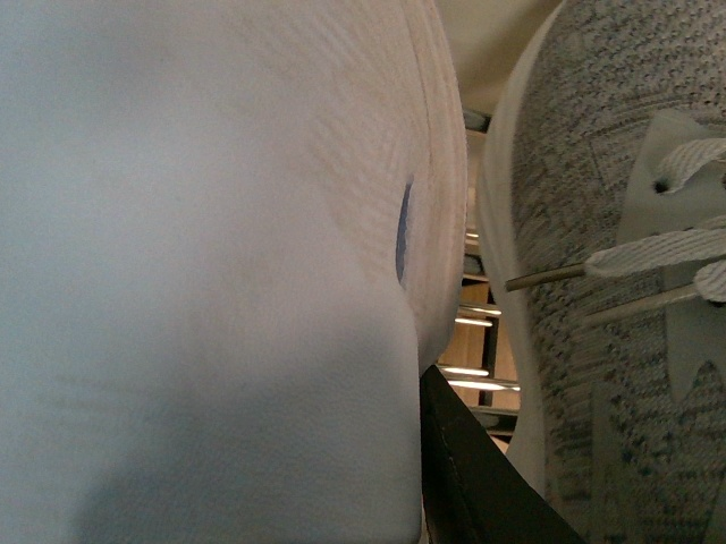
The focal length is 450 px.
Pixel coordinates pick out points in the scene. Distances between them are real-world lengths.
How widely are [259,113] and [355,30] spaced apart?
0.072 feet

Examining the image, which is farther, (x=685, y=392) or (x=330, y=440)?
(x=685, y=392)

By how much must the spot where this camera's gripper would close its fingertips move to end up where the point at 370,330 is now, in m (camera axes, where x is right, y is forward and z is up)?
(-0.007, -0.034, 0.015)

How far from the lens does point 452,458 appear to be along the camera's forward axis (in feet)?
0.224

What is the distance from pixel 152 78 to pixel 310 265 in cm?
3.3

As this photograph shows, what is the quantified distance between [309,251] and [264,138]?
16 millimetres

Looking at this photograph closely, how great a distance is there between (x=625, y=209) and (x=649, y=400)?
0.047 meters

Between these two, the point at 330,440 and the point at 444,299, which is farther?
the point at 444,299

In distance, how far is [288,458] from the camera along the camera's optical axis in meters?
0.060

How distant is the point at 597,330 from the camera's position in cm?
10.9

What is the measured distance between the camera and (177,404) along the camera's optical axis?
0.057 metres

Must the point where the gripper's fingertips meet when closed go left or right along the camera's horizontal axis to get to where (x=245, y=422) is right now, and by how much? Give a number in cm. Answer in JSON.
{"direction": "left", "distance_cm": 2.3}

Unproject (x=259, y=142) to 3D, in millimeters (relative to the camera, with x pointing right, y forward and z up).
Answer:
(-14, 61, 18)

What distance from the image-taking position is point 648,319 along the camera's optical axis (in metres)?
0.101

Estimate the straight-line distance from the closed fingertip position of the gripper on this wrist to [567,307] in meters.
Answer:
0.051

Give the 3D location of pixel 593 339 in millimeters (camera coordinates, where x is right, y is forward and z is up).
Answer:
(56, 109, -15)

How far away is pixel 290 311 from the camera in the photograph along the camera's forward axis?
6.1 cm

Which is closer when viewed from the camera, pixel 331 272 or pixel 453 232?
pixel 331 272

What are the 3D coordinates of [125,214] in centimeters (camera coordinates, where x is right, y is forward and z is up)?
(-3.1, 5.8, 0.8)

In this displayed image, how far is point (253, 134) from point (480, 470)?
58mm

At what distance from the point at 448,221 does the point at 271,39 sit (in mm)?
46

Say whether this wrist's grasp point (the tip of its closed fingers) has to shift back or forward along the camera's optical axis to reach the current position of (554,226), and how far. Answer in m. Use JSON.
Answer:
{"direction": "forward", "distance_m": 0.026}

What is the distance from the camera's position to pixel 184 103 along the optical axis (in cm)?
6.1

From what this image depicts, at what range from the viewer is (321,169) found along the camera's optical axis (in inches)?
2.53

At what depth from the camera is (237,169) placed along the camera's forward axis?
60 mm
